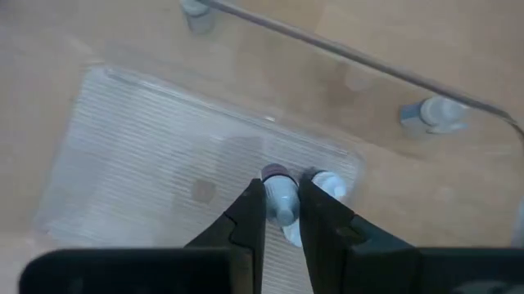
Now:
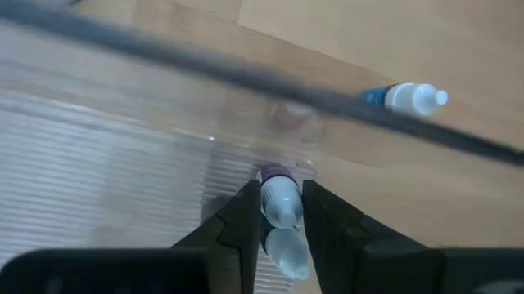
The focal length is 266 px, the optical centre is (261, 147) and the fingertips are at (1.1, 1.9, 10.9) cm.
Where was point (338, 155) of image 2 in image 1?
[383, 149]
